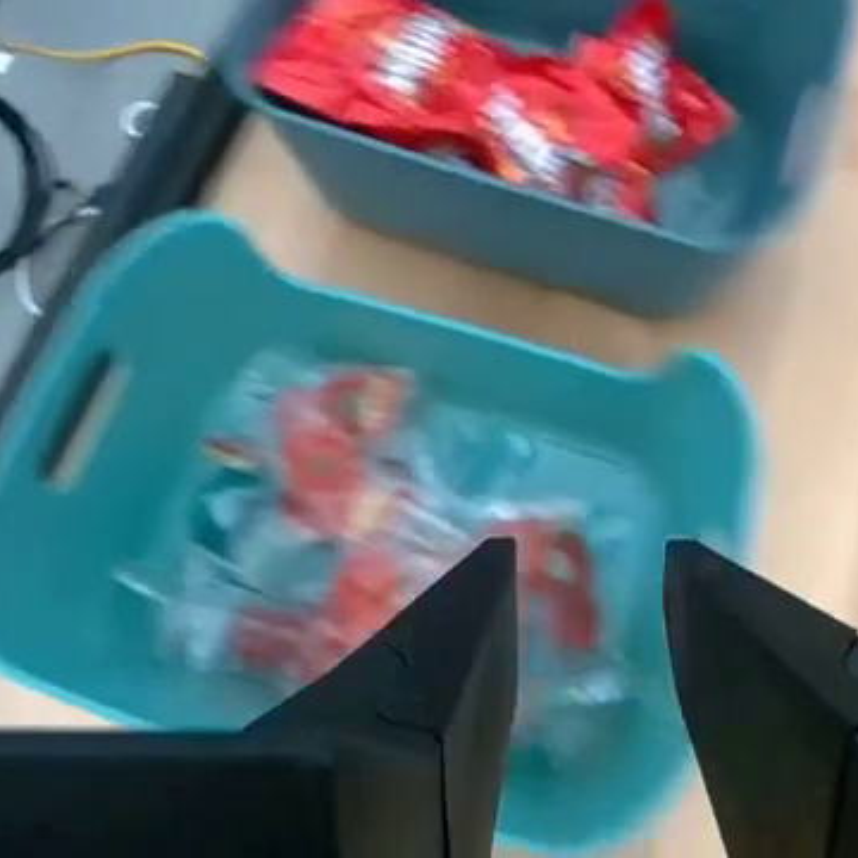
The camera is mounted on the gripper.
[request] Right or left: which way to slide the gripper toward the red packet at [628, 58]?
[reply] right
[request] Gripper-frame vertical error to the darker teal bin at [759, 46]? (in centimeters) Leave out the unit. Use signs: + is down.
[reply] -9.8
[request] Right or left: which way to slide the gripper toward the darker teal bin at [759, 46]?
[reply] right
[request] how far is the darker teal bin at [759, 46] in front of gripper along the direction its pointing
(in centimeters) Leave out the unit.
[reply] 25.2
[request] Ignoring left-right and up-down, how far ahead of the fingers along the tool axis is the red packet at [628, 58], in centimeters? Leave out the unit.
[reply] 24.8
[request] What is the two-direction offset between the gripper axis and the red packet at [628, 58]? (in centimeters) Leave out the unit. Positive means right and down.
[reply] (2.6, -9.3)
